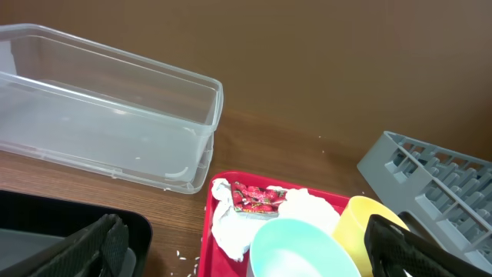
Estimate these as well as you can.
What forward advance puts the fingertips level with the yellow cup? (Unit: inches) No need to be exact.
7
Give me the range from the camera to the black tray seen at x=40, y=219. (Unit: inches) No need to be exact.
9
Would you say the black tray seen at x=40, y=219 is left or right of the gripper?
left
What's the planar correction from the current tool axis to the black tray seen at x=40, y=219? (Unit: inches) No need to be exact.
left 7, down 4
